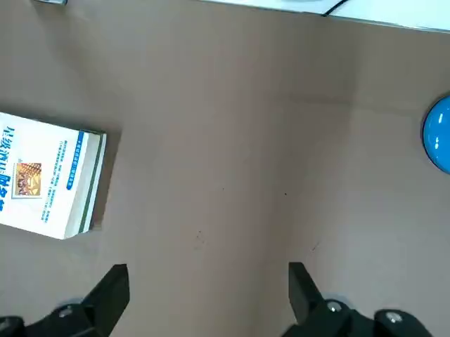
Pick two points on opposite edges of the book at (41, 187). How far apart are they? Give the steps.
Real size ≈ 16.7 cm
Edge pixels: (32, 232), (54, 125)
Size in pixels = √((54 − 32)² + (232 − 125)²) = 109 px
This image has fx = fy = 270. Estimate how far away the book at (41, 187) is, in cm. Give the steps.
Depth = focal length × real size ÷ size in pixels = 270 × 16.7 ÷ 109 = 41.4 cm
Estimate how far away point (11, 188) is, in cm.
41.5
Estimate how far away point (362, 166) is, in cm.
44.1
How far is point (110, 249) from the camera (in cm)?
45.8
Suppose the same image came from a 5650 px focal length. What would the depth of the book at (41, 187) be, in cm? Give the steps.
Depth = focal length × real size ÷ size in pixels = 5650 × 16.7 ÷ 109 = 865.6 cm
